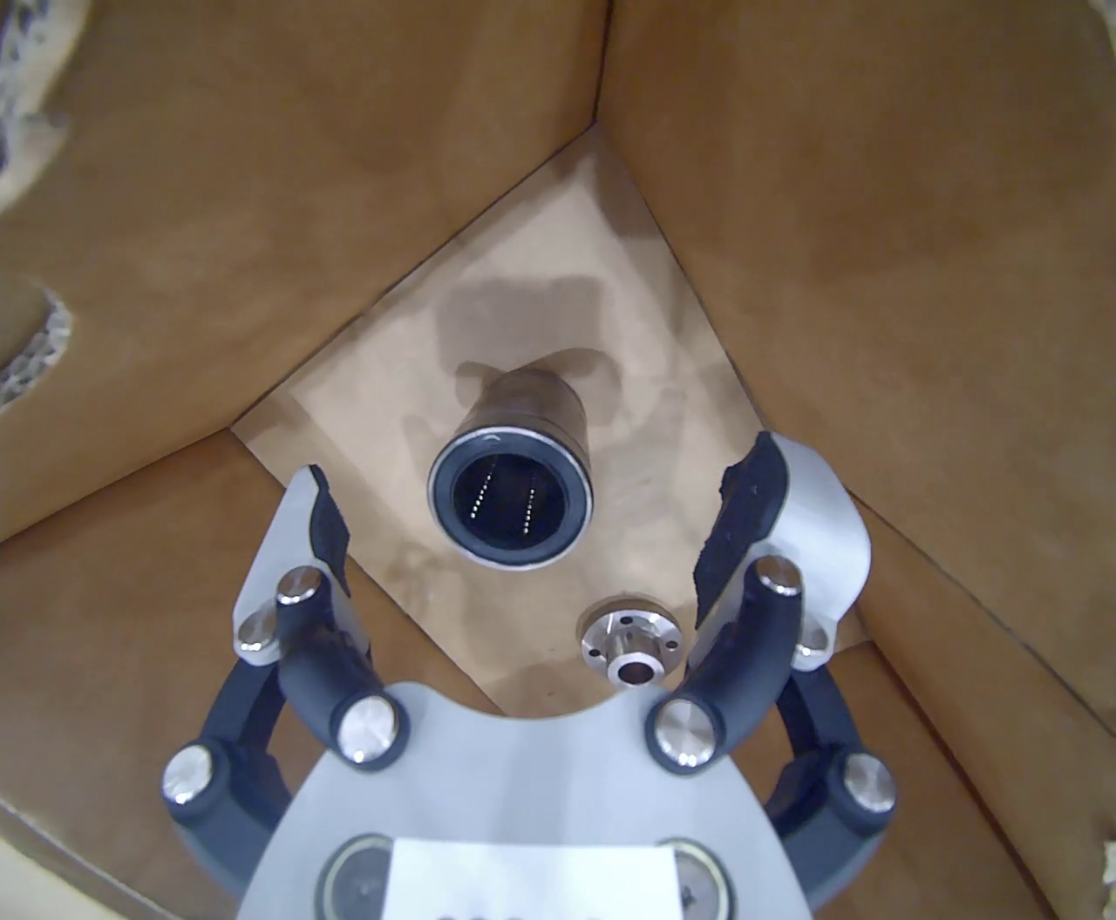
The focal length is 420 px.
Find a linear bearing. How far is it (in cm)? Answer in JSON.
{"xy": [513, 498], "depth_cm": 13.5}
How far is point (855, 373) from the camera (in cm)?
8.3
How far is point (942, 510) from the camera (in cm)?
7.9
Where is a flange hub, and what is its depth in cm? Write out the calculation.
Pixel: (629, 651)
Endpoints: (581, 647), (682, 634)
Apparent size = √((682 − 581)² + (647 − 634)²) = 102 px
Physical size ≈ 5.5 cm
Depth = focal length × physical size / apparent size = 420 × 5.5 / 102 = 22.6 cm
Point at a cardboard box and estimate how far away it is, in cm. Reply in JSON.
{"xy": [827, 218], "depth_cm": 6.2}
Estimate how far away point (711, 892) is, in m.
0.044
